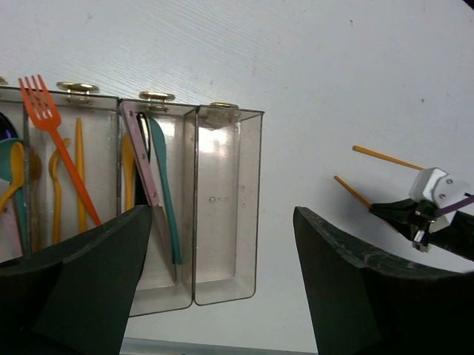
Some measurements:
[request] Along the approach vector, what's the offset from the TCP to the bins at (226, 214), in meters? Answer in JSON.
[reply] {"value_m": 0.135}
